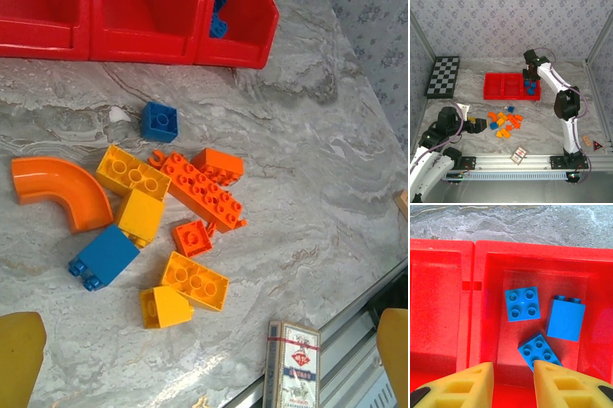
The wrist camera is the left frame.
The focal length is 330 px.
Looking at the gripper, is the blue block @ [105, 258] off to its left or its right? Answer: Left
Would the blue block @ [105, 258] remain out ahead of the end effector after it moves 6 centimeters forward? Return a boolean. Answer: True
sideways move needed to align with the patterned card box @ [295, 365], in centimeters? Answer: Right 8.7 centimeters
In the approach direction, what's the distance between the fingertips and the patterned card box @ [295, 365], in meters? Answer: 0.160 meters
